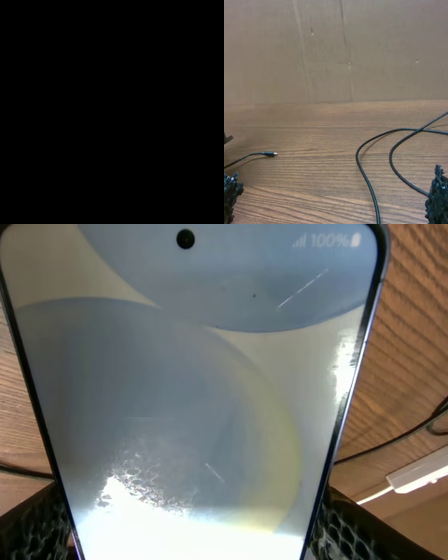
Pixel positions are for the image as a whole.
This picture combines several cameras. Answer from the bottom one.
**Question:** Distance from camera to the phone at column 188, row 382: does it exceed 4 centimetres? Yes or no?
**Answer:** yes

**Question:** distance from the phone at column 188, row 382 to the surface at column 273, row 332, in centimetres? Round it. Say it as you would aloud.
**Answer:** two centimetres

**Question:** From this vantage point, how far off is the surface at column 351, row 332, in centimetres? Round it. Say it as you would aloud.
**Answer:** six centimetres

